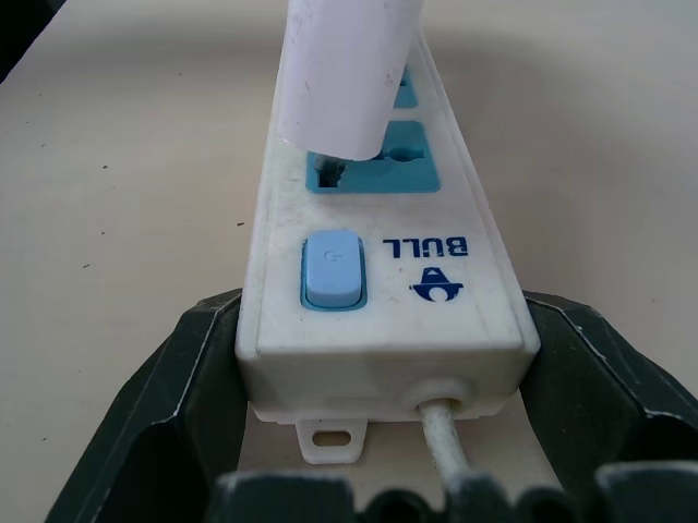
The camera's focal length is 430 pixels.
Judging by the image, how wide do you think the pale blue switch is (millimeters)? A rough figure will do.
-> 11 mm.
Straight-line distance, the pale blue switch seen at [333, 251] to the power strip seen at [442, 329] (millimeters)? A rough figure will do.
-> 25 mm.
